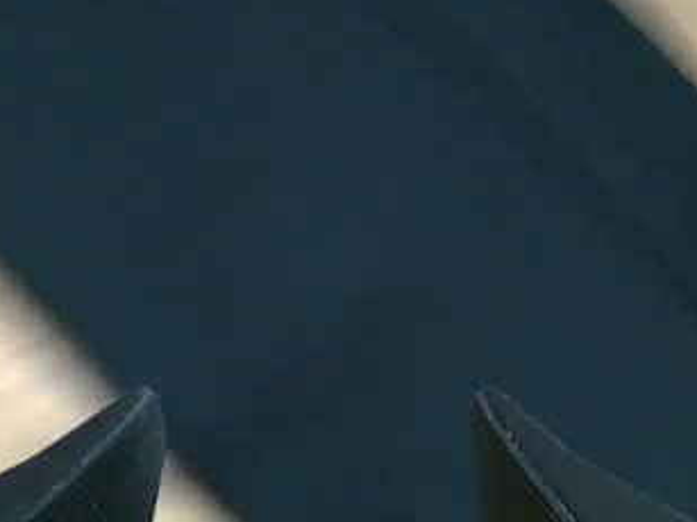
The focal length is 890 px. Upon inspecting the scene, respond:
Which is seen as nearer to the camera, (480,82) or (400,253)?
(400,253)

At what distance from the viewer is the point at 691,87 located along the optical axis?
0.416 metres

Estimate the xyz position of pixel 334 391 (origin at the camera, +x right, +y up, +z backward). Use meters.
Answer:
(-0.005, -0.045, -0.305)

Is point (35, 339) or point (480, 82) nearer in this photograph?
point (35, 339)

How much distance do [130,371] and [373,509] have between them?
3.70 inches

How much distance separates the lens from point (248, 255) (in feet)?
1.004

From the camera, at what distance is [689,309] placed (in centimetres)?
37.5

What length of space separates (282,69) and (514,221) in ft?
0.354

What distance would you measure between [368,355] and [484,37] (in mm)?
146

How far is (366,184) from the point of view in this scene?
1.089ft

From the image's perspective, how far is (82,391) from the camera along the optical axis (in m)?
0.273

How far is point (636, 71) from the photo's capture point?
1.317ft

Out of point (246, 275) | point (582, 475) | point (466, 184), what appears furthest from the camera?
point (466, 184)

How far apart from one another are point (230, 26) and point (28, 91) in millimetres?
77

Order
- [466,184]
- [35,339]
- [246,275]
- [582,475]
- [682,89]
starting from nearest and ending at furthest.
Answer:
[582,475], [35,339], [246,275], [466,184], [682,89]

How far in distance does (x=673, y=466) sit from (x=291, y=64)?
0.714 feet

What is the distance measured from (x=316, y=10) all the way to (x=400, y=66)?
39mm

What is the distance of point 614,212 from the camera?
1.224 feet

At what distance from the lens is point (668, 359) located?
0.365 meters

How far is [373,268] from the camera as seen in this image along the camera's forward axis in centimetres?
32.4

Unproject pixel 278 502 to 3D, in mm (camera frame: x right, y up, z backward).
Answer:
(-23, -79, -287)

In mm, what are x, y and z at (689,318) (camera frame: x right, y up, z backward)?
(144, -25, -374)
